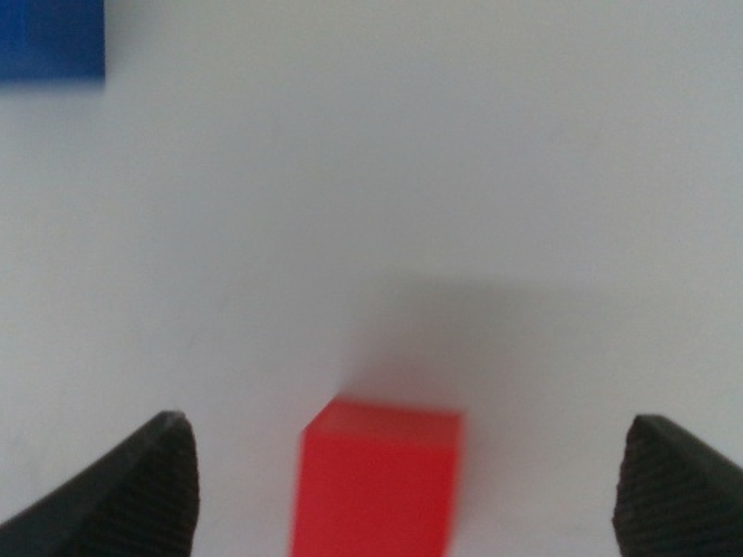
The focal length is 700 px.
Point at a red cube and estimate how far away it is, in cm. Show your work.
Pixel: (380, 449)
Opposite edges: (300, 475), (454, 491)
Size in the image = √((454 − 300)² + (491 − 475)²) = 155 px
Real size ≈ 4.5 cm
Depth = focal length × real size ÷ size in the image = 700 × 4.5 ÷ 155 = 20.3 cm
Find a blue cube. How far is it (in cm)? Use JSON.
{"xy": [2, 41], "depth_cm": 21.8}
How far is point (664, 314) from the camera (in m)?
0.246
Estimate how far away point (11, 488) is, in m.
0.282
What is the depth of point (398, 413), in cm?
25.1
